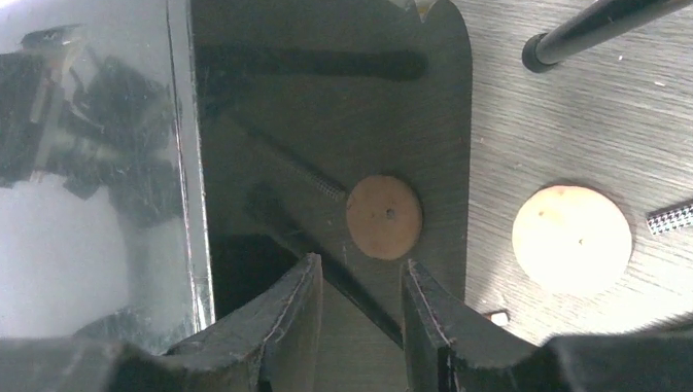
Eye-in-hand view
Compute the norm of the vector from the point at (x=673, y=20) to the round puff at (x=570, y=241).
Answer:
About 11.3 cm
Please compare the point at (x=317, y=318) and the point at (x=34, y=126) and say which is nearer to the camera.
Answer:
The point at (x=317, y=318)
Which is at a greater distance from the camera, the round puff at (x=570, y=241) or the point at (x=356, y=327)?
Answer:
The round puff at (x=570, y=241)
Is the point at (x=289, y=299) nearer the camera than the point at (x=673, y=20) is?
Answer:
Yes
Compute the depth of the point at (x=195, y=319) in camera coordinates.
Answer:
About 12.2 cm
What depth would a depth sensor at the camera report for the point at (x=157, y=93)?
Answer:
About 12.5 cm
